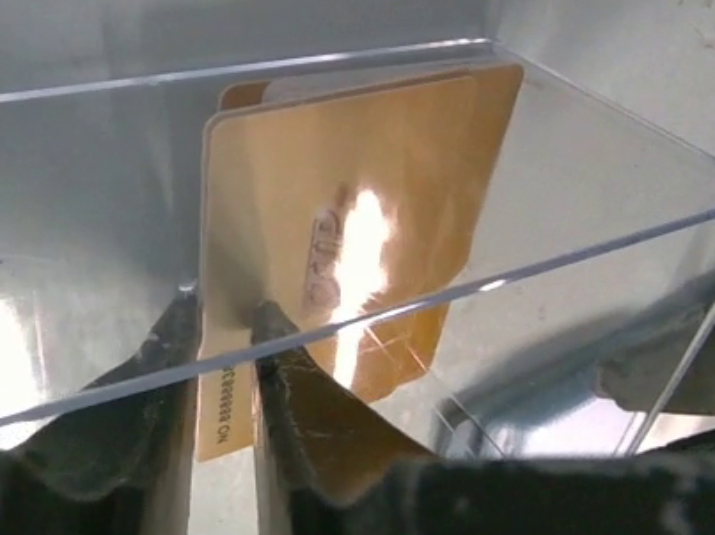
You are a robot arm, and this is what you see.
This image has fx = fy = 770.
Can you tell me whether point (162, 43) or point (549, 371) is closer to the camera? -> Point (162, 43)
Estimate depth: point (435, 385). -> About 23.3 cm
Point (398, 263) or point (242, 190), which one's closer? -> Point (242, 190)
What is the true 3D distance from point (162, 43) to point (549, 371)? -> About 18.9 cm
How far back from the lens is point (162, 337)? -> About 11.9 cm
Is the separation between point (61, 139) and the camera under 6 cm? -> No
